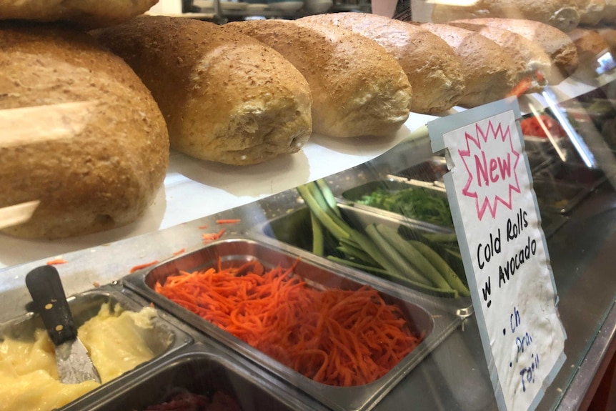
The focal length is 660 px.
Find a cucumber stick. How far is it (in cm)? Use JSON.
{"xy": [413, 256], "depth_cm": 74.1}
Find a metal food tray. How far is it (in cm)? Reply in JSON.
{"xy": [360, 219], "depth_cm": 85.4}
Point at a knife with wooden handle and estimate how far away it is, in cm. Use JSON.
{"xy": [60, 325], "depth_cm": 59.7}
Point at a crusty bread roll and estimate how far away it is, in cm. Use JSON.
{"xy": [216, 88], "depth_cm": 42.7}
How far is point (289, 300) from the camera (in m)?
0.71
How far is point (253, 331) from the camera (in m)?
0.64
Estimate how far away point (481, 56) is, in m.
0.58
